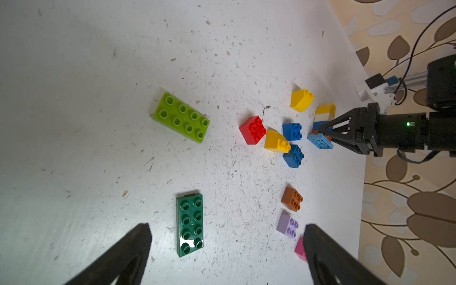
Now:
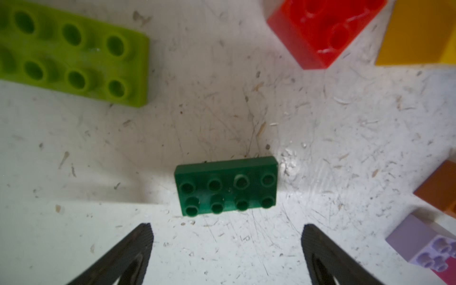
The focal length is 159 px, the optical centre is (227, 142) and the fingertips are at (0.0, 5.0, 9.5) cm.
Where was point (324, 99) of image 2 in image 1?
[252, 156]
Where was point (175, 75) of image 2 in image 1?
[211, 135]
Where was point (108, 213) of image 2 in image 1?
[155, 200]
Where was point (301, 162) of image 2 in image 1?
[246, 180]
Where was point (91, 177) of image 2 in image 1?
[158, 173]
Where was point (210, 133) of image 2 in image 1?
[217, 160]
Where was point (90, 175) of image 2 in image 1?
[158, 172]
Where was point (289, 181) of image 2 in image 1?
[242, 189]
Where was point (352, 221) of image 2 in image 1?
[264, 216]
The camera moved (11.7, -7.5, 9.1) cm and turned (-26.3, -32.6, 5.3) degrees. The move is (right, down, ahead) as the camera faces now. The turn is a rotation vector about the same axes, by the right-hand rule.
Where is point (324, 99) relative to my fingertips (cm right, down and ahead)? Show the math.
In image 1: (252, 156)
Lens distortion: small
With the camera's turn undone = (252, 156) rotated by (26.3, 32.6, -5.3) degrees = (376, 60)
Shift in x = 376 - 324 = 52 px
Pixels from centre = 376 - 227 = 149 px
Depth = (focal length · move right - pixels from centre · move ahead) / shift = (159 · 11.7 - 149 · 9.1) / 52 = (1860.3 - 1355.9) / 52 = 504.4 / 52 = 9.7 cm
Right of the camera ≈ 5.9 cm
Down from the camera ≈ -2.4 cm
From the fingertips = (right, down, depth) - fingertips = (5.9, -2.4, 9.7) - (0.0, 5.0, 9.5) = (5.9, -7.4, 0.2) cm
If I closed now, would that point be between the fingertips? no
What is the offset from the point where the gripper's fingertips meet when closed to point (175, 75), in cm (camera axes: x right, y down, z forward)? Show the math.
In image 1: (211, 135)
Lens distortion: small
With the camera's turn undone = (211, 135) rotated by (26.3, 32.6, -5.3) degrees = (309, 43)
Shift in x = 309 - 175 = 134 px
Pixels from centre = 309 - 227 = 82 px
Depth = (focal length · move right - pixels from centre · move ahead) / shift = (159 · 11.7 - 82 · 9.1) / 134 = (1860.3 - 746.2) / 134 = 1114.1 / 134 = 8.3 cm
Right of the camera ≈ -2.7 cm
Down from the camera ≈ -3.3 cm
From the fingertips = (right, down, depth) - fingertips = (-2.7, -3.3, 8.3) - (0.0, 5.0, 9.5) = (-2.7, -8.3, -1.2) cm
If I closed now, would that point be between the fingertips? no
